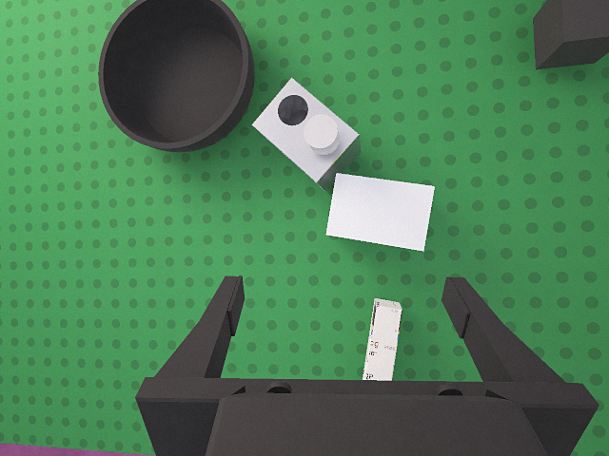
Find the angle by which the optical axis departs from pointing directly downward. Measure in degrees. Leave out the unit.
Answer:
10
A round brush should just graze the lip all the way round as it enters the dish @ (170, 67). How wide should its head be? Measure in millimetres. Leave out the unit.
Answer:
121
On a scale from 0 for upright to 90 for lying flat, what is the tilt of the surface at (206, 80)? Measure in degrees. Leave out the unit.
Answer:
90
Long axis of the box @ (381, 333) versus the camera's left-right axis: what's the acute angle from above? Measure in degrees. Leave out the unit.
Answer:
81
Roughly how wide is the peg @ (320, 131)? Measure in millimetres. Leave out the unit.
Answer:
22
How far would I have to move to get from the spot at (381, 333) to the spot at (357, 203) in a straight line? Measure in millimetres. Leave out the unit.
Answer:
96
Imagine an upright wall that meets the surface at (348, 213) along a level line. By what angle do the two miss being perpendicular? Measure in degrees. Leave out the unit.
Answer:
0
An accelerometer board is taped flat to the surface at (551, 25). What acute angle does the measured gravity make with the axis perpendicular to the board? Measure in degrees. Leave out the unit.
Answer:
90
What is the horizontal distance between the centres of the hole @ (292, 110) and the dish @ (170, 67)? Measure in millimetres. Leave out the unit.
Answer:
114
